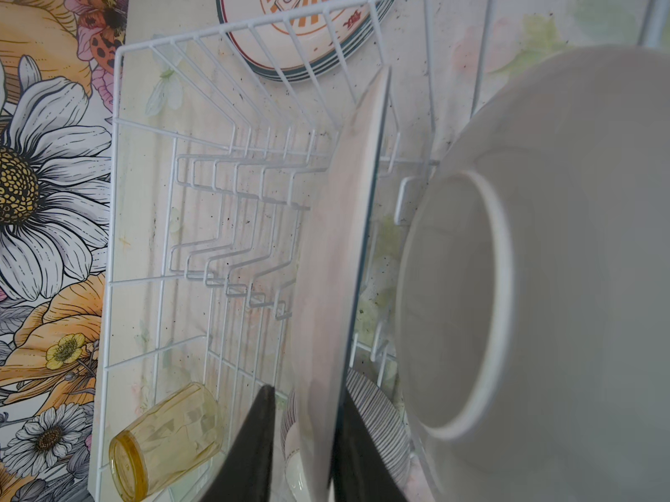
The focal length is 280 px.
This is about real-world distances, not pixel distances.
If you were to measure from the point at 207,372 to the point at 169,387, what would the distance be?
9.5 centimetres

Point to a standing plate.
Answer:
(331, 283)

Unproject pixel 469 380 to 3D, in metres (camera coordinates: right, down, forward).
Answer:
(0.045, 0.041, 0.103)

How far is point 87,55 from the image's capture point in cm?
37.2

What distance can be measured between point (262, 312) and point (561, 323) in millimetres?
283

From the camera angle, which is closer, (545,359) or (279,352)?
(545,359)

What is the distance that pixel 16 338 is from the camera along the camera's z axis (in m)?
0.392

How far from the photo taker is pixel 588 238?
7.4cm

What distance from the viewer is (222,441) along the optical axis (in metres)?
0.329

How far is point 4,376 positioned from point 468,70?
28.16 inches

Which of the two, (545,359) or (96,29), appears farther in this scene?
(96,29)

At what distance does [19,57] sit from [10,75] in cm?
2.6

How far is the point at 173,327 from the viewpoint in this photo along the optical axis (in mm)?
388

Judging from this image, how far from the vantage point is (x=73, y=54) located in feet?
1.176

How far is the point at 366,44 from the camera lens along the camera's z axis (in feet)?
0.814

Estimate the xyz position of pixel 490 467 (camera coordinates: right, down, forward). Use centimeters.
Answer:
(4.7, 6.3, 9.6)

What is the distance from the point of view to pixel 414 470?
0.264m

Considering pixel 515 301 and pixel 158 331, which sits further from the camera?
pixel 158 331
